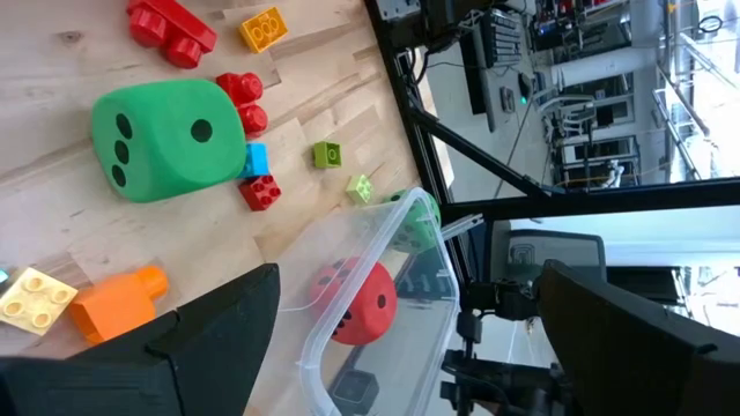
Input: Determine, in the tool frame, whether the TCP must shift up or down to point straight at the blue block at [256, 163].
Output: down
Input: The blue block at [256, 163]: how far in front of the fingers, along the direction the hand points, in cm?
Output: 27 cm
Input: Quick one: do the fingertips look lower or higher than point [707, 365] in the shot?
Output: higher
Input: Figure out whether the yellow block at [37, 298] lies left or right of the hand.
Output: left
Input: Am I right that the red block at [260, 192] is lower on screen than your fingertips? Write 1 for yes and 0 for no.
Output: 0
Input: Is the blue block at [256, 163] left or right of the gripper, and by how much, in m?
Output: 0.13 m to the left
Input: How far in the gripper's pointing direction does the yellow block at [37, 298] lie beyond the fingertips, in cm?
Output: 10 cm
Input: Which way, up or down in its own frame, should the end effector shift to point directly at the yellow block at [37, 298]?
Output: down
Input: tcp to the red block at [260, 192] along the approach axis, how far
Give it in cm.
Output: 27 cm
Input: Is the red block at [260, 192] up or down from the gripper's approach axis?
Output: down
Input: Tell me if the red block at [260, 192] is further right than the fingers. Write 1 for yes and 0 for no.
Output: 0
